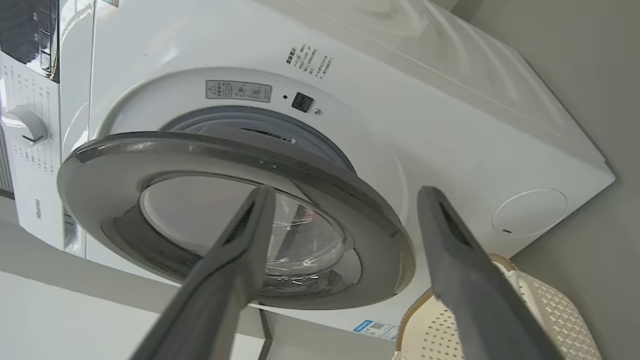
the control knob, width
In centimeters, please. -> 5 cm
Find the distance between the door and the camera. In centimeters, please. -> 41 cm
